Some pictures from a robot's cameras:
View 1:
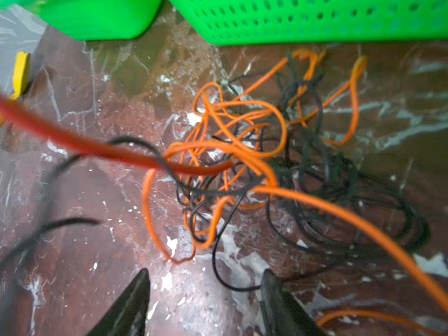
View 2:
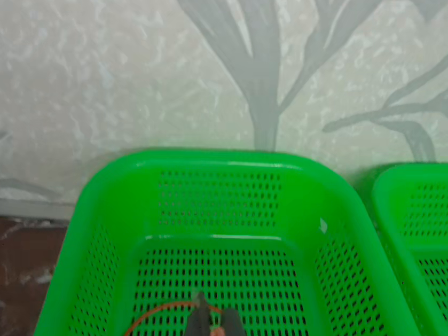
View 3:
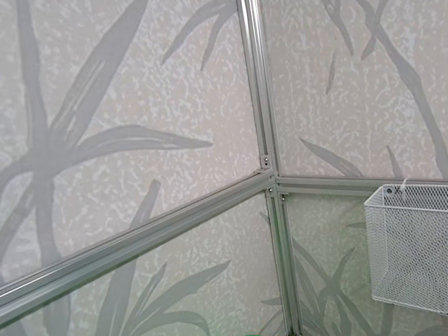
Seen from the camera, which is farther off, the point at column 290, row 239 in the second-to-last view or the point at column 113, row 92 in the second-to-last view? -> It's the point at column 290, row 239 in the second-to-last view.
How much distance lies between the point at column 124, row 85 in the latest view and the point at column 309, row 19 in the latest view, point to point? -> Around 34.5 cm.
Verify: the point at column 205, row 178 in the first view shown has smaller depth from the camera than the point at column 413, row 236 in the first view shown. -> No.
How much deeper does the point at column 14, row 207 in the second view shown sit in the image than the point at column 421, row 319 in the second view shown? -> Roughly 16.0 cm farther from the camera.
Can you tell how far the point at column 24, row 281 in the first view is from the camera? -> Roughly 19.7 cm from the viewpoint.
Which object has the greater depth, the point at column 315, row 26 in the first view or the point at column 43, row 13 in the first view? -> The point at column 43, row 13 in the first view is deeper.
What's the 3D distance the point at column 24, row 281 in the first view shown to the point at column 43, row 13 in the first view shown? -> Roughly 31.7 cm in a straight line.
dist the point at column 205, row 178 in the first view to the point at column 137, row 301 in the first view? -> That's roughly 8.3 cm.
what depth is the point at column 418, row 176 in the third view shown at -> Close to 59.9 cm.
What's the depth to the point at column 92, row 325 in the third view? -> 54.8 cm, roughly.
